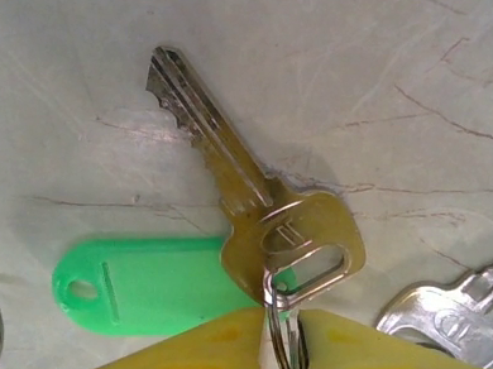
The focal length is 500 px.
**Which of the two gets the smaller horizontal pixel coordinate, the key at (460, 316) or the green tag at (118, 284)?**
The green tag.

**The arm must reach the key at (460, 316), starting from the green tag at (118, 284); which direction across the image is that, right or left?**
Right.

